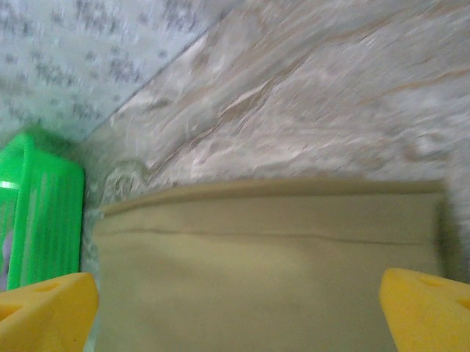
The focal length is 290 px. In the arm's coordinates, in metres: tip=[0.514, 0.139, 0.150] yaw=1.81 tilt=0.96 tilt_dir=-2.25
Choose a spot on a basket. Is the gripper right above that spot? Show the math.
Basket: at (41, 185)
Spot straight below the gripper: (367, 267)
Gap right in the image ≈ -0.410 m
Gap up in the image ≈ 0.111 m
Image right, in the arm's axes = (cos(yaw), sin(yaw)) = (cos(1.81), sin(1.81)) = (-0.237, 0.972)
Image up, in the arm's axes = (-sin(yaw), cos(yaw)) = (-0.972, -0.237)
Move = gap right * image right + gap up * image up = -0.410 * (-0.237, 0.972) + 0.111 * (-0.972, -0.237) = (-0.011, -0.425) m
Target = tip + move = (0.514, 0.139) + (-0.011, -0.425) = (0.503, -0.286) m
Distance to move = sqrt((-0.011)^2 + (-0.425)^2) = 0.425 m
Lined up (within 0.02 m)? 0.425 >= 0.02, so no
